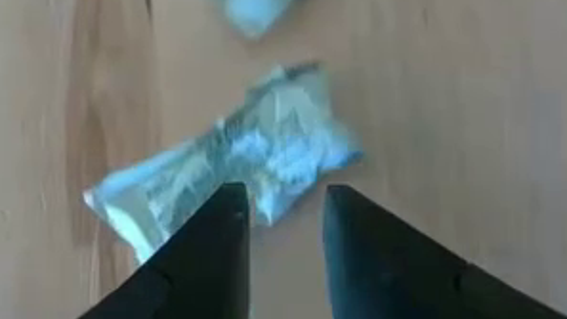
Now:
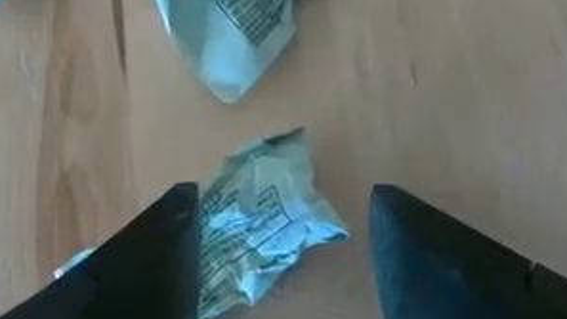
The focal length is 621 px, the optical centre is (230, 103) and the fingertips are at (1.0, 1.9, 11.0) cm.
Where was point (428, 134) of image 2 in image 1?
[437, 66]
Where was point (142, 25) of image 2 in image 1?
out of view
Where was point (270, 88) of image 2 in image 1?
[290, 24]
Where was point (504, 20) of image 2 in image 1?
out of view
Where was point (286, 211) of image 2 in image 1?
[305, 136]
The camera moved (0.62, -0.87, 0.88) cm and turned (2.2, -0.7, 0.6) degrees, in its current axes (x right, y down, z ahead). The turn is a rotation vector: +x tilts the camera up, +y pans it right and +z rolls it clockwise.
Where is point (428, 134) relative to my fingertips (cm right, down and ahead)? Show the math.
Match in image 1: (437, 66)
Lens distortion: small
Corrected for the turn = (437, 66) rotated by (-2.2, 0.7, -0.6) degrees = (445, 88)
Shift in y = 88 - 134 = -46 px
Pixels from centre = 88 - 103 = -15 px
Depth = (focal length × move down - pixels from centre × move ahead) / shift = (621 × (-0.87) - (-15) × 0.88) / (-46) = (-540.27 - (-13.2)) / (-46) = -527.07 / (-46) = 11.5 cm
Right of the camera = (x - centre x) × depth / focal length = (428 - 230) × 11.5 / 621 = 3.7 cm
Down from the camera = (y - centre y) × depth / focal length = (134 - 103) × 11.5 / 621 = 0.6 cm
Offset = (right, down, depth) - fingertips = (3.7, 0.6, 11.5) - (1.0, 1.9, 11.0) = (2.7, -1.3, 0.5) cm
Between the fingers? maybe
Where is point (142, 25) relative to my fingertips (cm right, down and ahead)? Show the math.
Match in image 1: out of view, so can't triangulate
Depth ≈ 13.4 cm
Right of the camera = (x - centre x) × depth / focal length = (142 - 230) × 13.4 / 621 = -1.9 cm
Down from the camera = (y - centre y) × depth / focal length = (25 - 103) × 13.4 / 621 = -1.7 cm
Offset = (right, down, depth) - fingertips = (-1.9, -1.7, 13.4) - (1.0, 1.9, 11.0) = (-2.9, -3.6, 2.4) cm
Between the fingers? no
